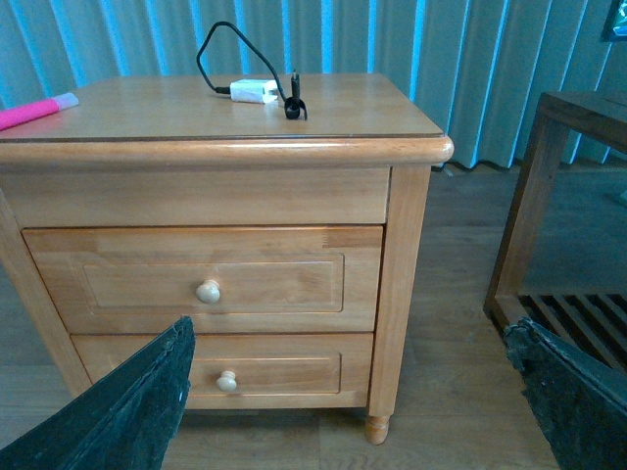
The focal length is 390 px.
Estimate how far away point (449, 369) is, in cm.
73.9
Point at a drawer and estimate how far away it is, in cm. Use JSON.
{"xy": [308, 279], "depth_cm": 43.1}
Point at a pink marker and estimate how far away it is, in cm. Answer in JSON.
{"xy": [14, 117], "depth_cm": 38.4}
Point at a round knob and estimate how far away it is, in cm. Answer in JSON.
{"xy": [208, 293], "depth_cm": 41.5}
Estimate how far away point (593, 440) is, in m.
0.075
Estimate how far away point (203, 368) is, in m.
0.506
